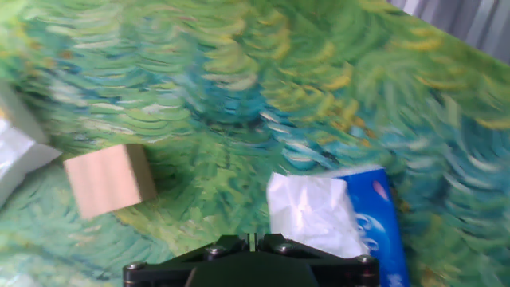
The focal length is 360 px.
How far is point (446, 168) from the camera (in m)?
0.365
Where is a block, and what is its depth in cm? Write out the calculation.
Pixel: (108, 172)
Opposite edges: (102, 150), (119, 208)
Apparent span = √((119 − 102)² + (208 − 150)²) = 60 px
True span ≈ 5.2 cm
Distance from the camera = focal length × true span ÷ apparent span = 360 × 5.2 ÷ 60 = 31.2 cm
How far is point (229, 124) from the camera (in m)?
0.373
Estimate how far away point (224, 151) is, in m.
0.372
